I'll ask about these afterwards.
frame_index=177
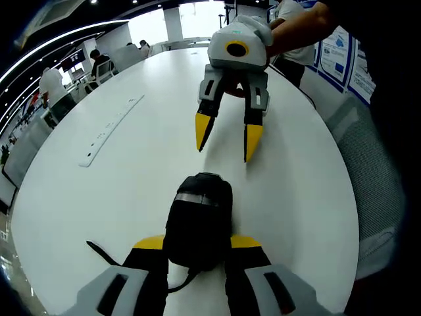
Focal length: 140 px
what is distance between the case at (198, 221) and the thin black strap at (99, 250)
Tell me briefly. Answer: 17.9 centimetres or so.
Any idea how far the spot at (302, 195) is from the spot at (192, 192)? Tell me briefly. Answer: ~18.1 centimetres
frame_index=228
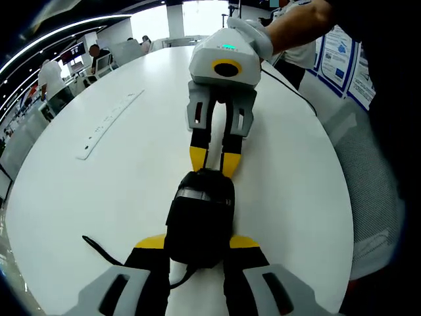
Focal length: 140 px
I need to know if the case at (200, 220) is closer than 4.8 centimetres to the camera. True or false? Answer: false
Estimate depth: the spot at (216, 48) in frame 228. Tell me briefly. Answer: The depth is 8.2 centimetres.
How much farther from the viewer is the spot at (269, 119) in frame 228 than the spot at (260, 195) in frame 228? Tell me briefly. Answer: Depth difference is 9.6 centimetres.
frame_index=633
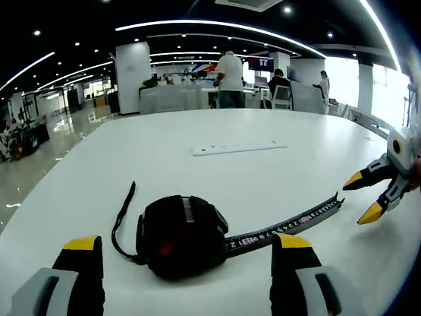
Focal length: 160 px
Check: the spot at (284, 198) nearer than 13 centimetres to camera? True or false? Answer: false
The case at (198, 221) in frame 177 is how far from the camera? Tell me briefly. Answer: That's 8.2 centimetres.
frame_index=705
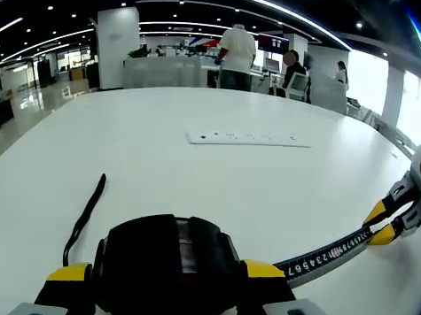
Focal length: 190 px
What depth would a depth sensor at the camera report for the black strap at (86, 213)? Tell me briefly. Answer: The depth is 16.5 centimetres.
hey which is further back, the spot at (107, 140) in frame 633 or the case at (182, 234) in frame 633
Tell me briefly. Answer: The spot at (107, 140) in frame 633 is the farther one.
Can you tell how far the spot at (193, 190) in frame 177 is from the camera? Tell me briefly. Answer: The depth is 9.2 centimetres.
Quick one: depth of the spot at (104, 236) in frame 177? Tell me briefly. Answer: 15.1 centimetres.
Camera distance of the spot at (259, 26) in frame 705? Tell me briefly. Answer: 528.6 centimetres.
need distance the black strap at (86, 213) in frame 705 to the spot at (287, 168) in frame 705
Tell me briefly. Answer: That's roughly 31.1 centimetres.
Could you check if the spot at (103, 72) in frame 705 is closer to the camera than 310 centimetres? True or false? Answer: false
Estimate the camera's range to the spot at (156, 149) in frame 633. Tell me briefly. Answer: Somewhere near 42.1 centimetres.
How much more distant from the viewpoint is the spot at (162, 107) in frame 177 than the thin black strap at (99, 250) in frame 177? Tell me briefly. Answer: The spot at (162, 107) in frame 177 sits 19.6 centimetres further back.
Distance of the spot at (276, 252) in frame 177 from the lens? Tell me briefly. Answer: Close to 13.3 centimetres.
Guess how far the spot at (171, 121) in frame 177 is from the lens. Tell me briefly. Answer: Approximately 28.9 centimetres.
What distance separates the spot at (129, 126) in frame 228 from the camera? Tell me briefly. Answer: Roughly 27.3 centimetres.
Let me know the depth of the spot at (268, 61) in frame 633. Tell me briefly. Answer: I'd estimate 434.9 centimetres.
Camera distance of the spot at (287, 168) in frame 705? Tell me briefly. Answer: I'd say 31.2 centimetres.
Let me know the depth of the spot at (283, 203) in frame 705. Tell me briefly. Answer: 23.2 centimetres from the camera.
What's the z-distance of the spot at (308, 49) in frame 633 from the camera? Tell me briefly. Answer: Its depth is about 422.5 centimetres.
